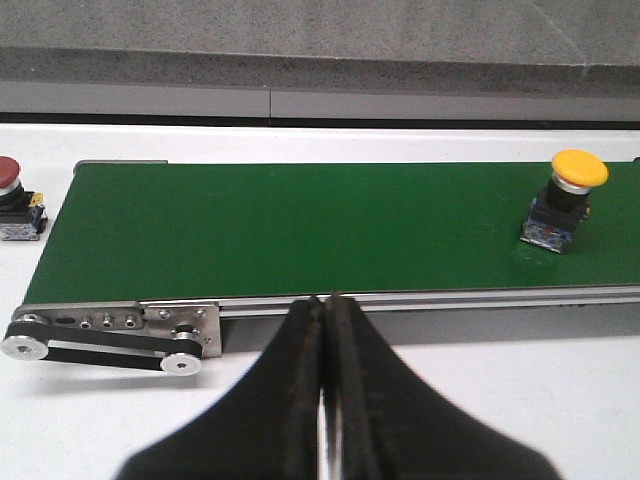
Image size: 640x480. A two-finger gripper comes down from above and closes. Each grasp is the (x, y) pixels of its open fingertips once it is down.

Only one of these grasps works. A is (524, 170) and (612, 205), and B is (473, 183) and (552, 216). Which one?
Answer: A

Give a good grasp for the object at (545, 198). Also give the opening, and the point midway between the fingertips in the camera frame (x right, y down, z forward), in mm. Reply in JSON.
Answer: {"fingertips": [[525, 179], [604, 213]], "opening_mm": 60, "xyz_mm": [185, -16, 376]}

